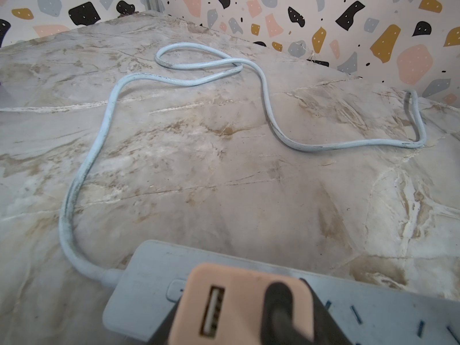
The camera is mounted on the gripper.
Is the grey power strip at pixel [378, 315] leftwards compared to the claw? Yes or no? No
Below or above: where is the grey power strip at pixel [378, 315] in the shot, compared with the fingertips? Below
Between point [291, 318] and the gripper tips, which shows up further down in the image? Point [291, 318]
